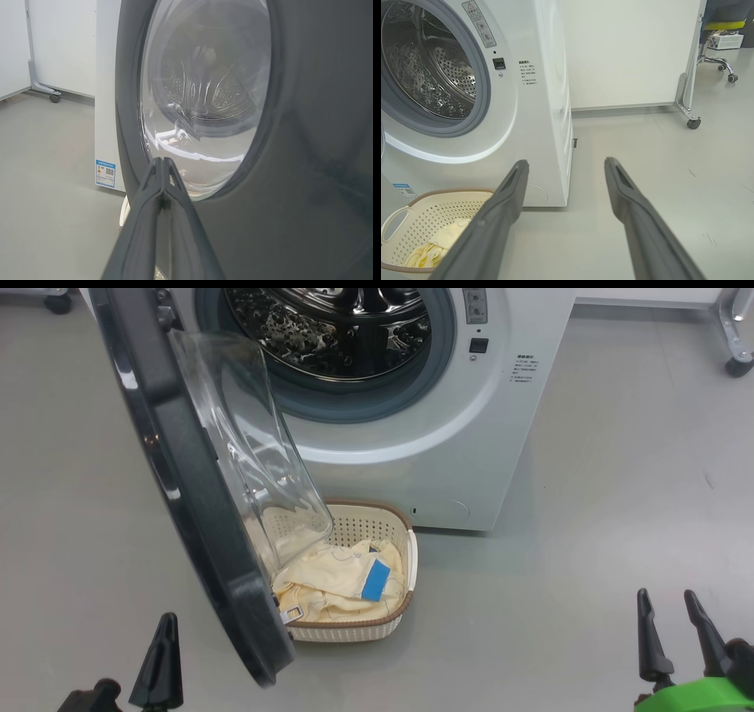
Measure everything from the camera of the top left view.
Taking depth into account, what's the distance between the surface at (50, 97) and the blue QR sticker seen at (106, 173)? 88.4 centimeters
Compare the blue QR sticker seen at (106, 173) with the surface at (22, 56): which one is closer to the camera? the blue QR sticker seen at (106, 173)
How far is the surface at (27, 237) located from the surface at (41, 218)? 6.0 centimeters
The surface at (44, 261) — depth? 41.7 centimeters
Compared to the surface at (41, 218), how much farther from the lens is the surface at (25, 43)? 41.5 centimeters
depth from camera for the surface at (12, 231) 44.3 centimeters
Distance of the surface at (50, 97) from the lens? 110.4 centimeters
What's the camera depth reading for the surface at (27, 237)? 44.3 centimeters
